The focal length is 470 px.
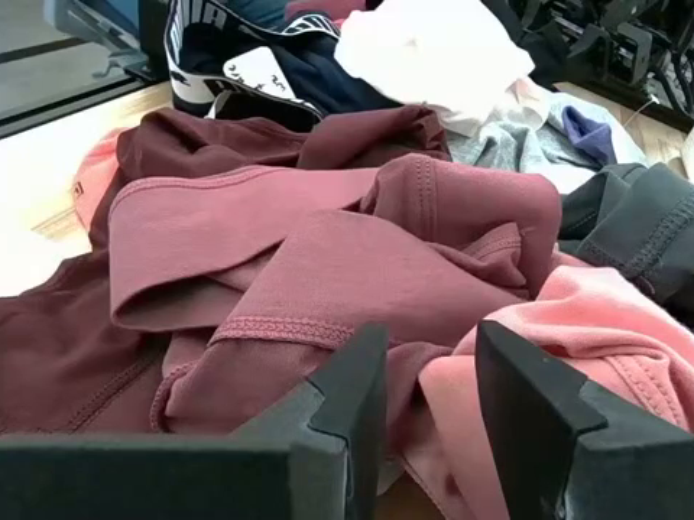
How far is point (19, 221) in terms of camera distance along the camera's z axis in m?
0.217

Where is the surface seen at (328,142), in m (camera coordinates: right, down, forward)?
(-0.009, -0.061, 0.245)

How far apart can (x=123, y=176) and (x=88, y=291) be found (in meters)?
0.076

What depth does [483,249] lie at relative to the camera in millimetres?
141

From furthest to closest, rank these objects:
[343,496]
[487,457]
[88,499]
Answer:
[487,457]
[343,496]
[88,499]

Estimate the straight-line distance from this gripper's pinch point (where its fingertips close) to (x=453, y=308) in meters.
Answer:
0.023

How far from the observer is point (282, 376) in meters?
0.120

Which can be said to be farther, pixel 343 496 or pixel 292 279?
pixel 292 279

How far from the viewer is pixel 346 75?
32.4 cm

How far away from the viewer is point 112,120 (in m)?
0.290

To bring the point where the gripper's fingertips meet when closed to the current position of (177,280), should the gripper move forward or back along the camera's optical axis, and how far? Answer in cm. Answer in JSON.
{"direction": "forward", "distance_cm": 5.0}

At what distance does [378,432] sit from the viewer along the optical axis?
0.089 m

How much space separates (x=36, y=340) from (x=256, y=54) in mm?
234

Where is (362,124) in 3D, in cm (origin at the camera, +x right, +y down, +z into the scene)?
(0.9, -7.2, 25.0)

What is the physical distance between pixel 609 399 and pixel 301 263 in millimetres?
90

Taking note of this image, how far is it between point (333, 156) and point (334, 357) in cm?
17.6

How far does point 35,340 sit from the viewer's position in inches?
6.63

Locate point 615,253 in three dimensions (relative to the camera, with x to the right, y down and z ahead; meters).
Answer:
(0.095, -0.002, 0.158)

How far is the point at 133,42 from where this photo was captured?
352 mm

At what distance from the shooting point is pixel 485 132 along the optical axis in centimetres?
28.7

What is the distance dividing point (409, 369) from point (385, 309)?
18 millimetres

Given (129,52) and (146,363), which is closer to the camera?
(146,363)

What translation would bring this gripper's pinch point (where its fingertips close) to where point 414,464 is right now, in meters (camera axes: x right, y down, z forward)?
(-0.001, 0.035, 0.015)

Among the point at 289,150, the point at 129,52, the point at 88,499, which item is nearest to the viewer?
the point at 88,499

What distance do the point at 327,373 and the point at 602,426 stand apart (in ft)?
0.137

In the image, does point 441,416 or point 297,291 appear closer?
point 441,416

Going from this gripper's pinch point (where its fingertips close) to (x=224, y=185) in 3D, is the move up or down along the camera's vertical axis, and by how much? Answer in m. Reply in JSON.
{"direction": "up", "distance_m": 0.048}
